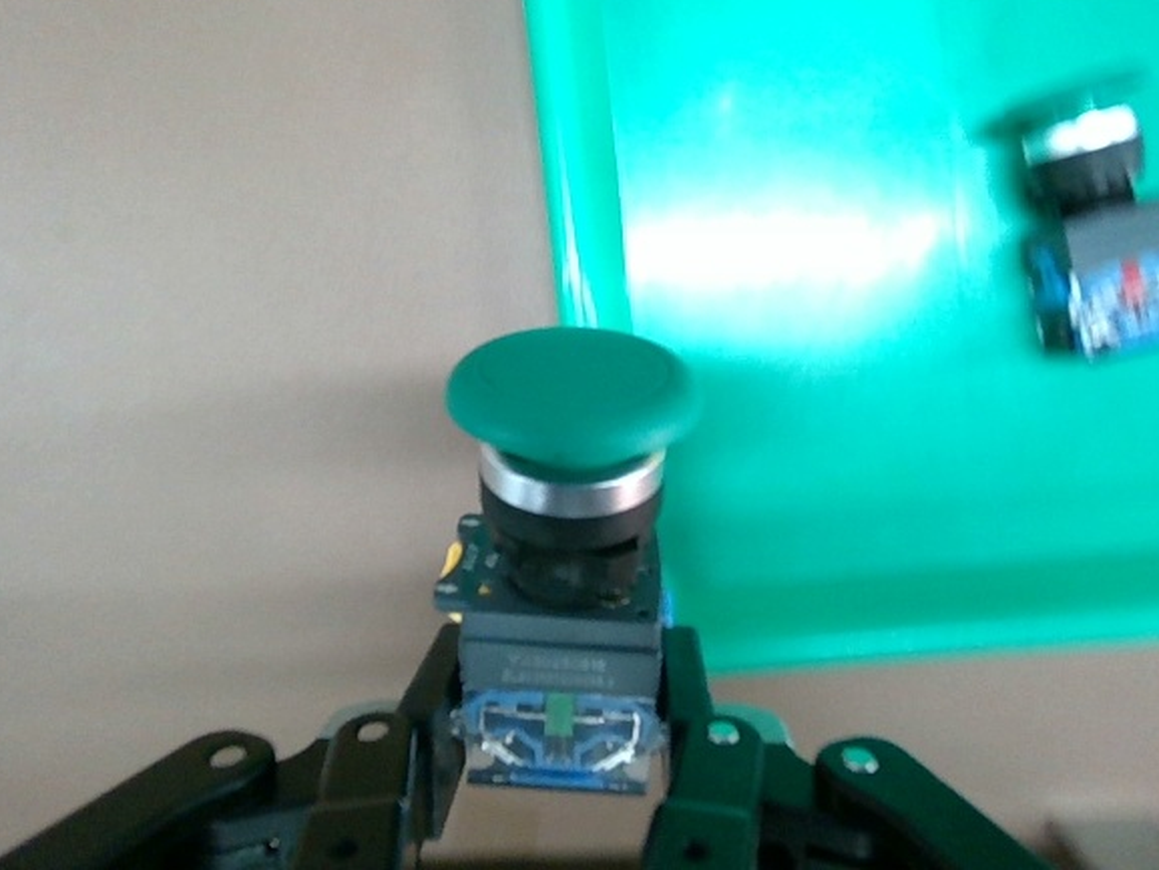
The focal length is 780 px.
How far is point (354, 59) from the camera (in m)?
0.254
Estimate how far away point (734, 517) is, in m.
0.259
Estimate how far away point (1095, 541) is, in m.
0.252
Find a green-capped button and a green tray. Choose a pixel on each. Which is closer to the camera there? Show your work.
Green-capped button: at (575, 398), depth ≈ 12.3 cm
Green tray: at (772, 87), depth ≈ 24.7 cm
Depths: 12.3 < 24.7
Closer: green-capped button
